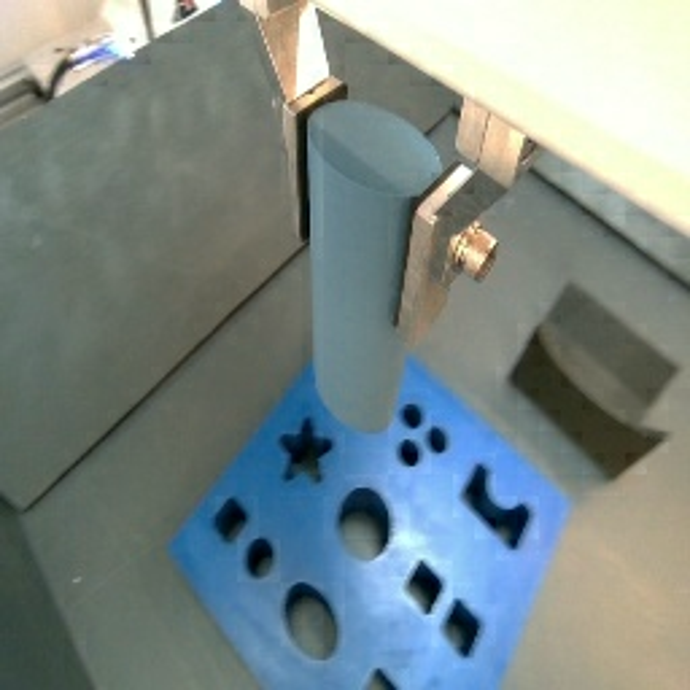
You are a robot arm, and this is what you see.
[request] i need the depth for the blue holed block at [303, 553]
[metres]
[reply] 0.320
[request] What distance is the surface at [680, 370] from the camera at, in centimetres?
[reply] 44.5
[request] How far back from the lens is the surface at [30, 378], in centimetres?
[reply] 36.6
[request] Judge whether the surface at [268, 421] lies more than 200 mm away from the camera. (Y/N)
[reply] Y
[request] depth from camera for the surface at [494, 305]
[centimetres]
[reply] 47.7
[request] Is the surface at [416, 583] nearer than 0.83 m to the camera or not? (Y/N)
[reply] Y
